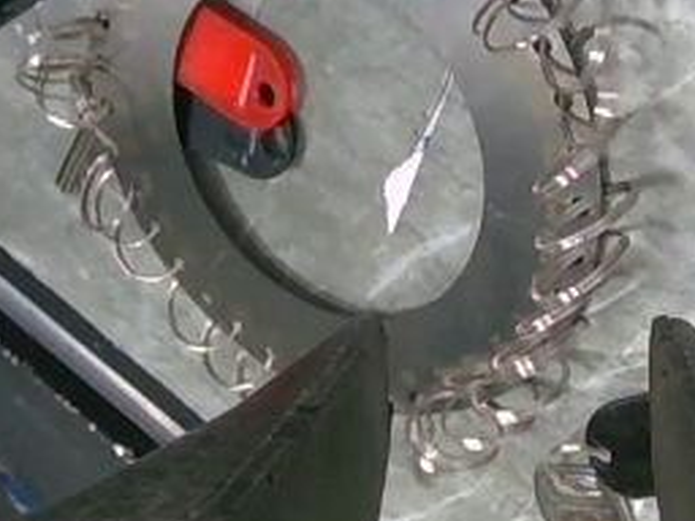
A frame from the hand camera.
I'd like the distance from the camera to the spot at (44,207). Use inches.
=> about 13.2 inches
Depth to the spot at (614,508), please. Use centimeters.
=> about 24.0 centimeters
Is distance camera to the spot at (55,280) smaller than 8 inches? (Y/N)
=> N
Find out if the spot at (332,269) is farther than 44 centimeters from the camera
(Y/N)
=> N
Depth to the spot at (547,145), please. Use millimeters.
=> about 212 millimeters
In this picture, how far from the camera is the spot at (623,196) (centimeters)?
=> about 20.7 centimeters
